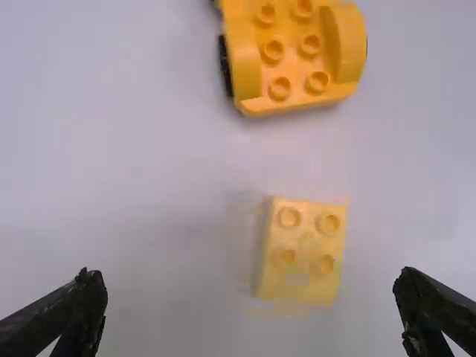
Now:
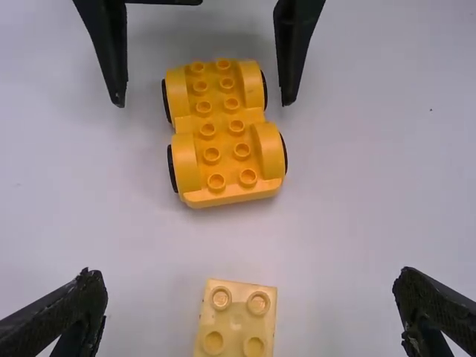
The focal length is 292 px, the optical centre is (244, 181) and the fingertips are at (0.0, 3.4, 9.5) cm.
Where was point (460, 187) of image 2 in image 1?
out of view
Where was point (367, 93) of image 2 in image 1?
out of view
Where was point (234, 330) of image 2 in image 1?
[305, 248]
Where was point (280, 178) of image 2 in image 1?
[356, 82]
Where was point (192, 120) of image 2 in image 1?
[246, 0]
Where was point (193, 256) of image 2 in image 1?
[250, 170]
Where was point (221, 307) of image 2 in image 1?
[290, 227]
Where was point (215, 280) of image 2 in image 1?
[282, 201]
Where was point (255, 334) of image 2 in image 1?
[326, 252]
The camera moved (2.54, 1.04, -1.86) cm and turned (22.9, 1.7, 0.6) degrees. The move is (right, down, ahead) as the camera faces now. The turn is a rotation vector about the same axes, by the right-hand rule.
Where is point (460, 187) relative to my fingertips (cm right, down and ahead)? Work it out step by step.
Same point in image 1: out of view, so can't triangulate
Depth by eye: about 17.7 cm
Right of the camera: about 13.3 cm
Down from the camera: about 0.4 cm
Offset = (right, down, depth) - fingertips = (13.3, 0.4, 17.7) - (0.0, 3.4, 9.5) = (13.3, -3.0, 8.2) cm
Would closing now pinch that exact spot? no
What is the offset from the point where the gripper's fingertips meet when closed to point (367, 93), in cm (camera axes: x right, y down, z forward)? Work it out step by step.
Same point in image 1: out of view, so can't triangulate
Depth by eye: about 20.8 cm
Right of the camera = (x - centre x) * depth / focal length = (367 - 244) * 20.8 / 292 = 8.8 cm
Down from the camera = (y - centre y) * depth / focal length = (93 - 181) * 20.8 / 292 = -6.3 cm
Offset = (right, down, depth) - fingertips = (8.8, -6.3, 20.8) - (0.0, 3.4, 9.5) = (8.8, -9.7, 11.3) cm
Would closing now pinch that exact spot? no
